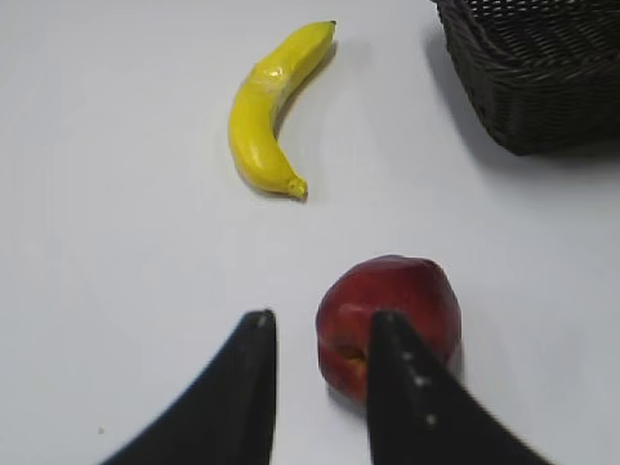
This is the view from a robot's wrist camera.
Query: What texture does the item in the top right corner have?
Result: A woven texture
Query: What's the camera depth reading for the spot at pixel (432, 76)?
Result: 19.4 inches from the camera.
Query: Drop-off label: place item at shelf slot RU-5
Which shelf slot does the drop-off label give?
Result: Shelf slot RU-5
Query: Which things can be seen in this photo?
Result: A yellow banana, a dark red apple-like fruit, part of a black basket and two dark gripper fingers are on or above a white surface.
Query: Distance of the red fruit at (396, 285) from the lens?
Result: 12.1 inches from the camera.
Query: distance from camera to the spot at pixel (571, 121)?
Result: 15.6 inches, roughly.
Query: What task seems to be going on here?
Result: The gripper seems to be reaching to pick up the red fruit.
